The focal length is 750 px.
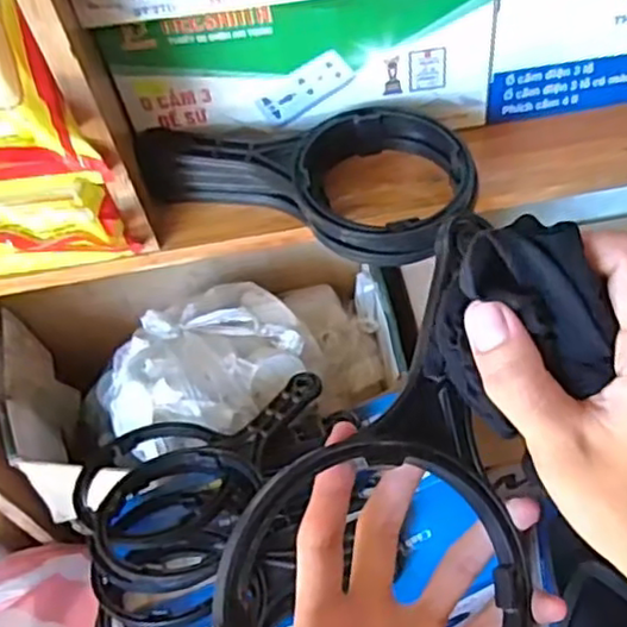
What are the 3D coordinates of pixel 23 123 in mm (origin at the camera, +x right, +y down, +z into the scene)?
(-156, -102, 484)

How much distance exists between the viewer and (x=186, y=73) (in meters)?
0.59

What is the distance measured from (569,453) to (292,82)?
0.42 m

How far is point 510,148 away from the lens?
658 millimetres

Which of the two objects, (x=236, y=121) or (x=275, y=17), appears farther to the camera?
(x=236, y=121)

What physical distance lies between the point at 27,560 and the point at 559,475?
2.650 feet

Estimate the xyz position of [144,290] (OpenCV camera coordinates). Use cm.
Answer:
(-18.3, -1.9, 92.4)

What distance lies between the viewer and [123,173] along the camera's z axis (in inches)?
21.55

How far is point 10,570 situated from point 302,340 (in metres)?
0.45

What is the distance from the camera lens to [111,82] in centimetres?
58.7

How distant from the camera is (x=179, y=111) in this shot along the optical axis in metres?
0.61

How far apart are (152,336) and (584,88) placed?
0.48 meters

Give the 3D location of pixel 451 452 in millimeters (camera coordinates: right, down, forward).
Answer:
(59, 59, 309)

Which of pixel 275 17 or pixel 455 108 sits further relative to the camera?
pixel 455 108

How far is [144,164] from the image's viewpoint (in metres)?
0.64

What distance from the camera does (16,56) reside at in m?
0.49

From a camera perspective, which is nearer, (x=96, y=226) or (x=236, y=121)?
(x=96, y=226)

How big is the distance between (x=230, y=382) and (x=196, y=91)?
27.9 centimetres

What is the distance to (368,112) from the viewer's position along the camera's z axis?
2.003ft

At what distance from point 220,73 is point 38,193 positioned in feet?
0.50

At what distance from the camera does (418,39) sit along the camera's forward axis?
0.59 m
